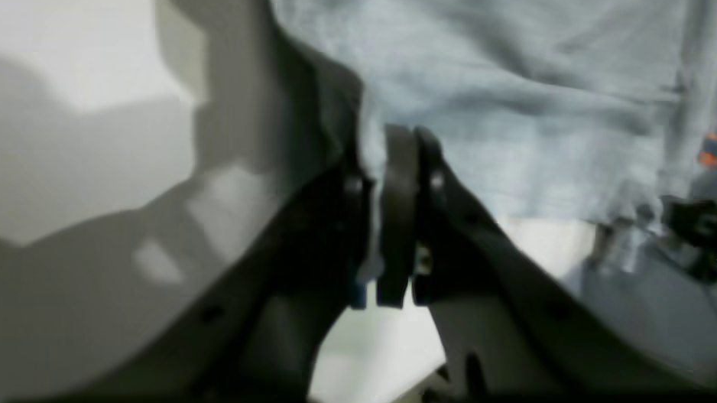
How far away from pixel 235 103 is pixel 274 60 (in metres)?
0.02

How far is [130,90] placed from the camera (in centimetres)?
10.9

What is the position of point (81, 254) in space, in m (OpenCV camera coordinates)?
(-0.072, 0.014, 0.113)

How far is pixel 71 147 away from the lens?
10.6 centimetres

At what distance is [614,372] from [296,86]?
0.375 feet

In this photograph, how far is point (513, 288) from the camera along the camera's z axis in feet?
0.22

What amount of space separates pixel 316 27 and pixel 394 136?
0.151 ft

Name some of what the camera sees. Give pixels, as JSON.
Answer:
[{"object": "shirt", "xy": [512, 58]}]

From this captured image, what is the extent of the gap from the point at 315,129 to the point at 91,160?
6.5 centimetres

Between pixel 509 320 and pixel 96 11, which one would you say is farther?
pixel 96 11

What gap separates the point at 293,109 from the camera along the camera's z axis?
0.14 metres

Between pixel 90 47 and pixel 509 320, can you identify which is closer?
pixel 509 320

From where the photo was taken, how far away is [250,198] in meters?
0.14

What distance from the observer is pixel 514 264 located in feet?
0.24

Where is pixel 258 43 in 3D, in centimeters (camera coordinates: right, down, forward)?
(-3.0, -4.7, 12.4)

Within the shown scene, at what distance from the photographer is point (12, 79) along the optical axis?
0.10 metres

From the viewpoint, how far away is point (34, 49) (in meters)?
0.10

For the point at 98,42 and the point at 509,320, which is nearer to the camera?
the point at 509,320
